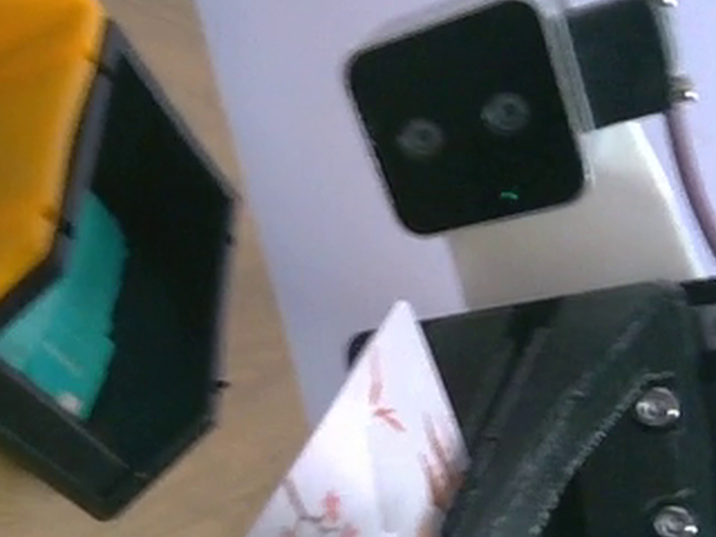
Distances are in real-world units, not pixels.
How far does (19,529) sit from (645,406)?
29.5 cm

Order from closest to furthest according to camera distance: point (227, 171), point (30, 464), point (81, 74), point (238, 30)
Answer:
point (30, 464) < point (81, 74) < point (227, 171) < point (238, 30)

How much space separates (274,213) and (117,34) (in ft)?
1.16

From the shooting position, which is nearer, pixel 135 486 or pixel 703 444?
pixel 703 444

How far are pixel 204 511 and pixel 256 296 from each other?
195 millimetres

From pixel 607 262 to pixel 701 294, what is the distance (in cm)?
2.0

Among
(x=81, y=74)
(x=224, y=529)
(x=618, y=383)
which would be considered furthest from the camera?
(x=224, y=529)

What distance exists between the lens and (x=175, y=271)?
45.0 cm

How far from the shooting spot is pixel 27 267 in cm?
29.4

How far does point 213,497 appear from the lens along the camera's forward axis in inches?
20.38

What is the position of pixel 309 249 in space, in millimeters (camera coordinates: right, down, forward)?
(-40, -14, 730)

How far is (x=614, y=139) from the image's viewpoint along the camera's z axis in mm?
175

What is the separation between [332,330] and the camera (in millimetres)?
727

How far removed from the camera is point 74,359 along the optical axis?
1.303ft

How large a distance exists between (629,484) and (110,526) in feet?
1.07

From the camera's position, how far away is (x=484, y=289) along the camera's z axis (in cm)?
19.1

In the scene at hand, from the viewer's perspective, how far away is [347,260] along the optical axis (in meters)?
0.72

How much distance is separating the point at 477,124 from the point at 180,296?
0.29m

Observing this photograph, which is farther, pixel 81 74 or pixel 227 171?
pixel 227 171

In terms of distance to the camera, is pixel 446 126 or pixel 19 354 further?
pixel 19 354

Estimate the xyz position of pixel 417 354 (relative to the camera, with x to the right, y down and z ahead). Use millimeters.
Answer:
(8, 12, 121)

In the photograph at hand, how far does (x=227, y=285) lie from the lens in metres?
0.43

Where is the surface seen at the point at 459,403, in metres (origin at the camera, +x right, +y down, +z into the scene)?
(0.016, 0.022, 0.141)
